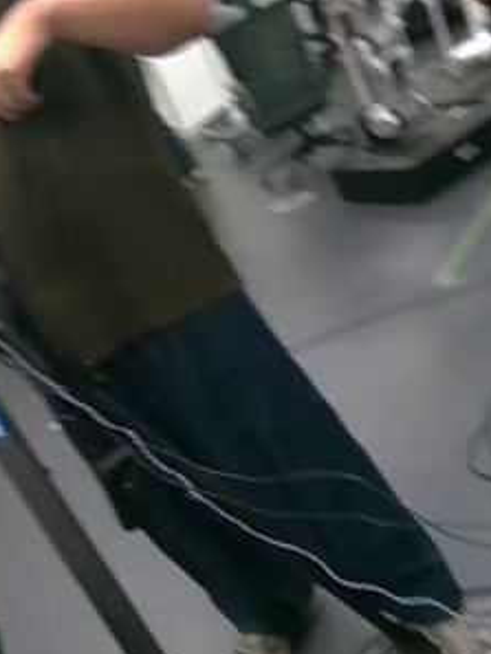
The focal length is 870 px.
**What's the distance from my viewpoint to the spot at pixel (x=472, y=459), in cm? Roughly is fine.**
205

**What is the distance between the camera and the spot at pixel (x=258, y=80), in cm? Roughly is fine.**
459

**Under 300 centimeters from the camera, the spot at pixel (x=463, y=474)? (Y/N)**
Y.

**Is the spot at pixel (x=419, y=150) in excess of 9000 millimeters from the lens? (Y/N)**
N.

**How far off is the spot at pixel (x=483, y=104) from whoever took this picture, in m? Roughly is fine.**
3.90

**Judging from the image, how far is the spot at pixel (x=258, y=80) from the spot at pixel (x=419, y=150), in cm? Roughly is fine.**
119

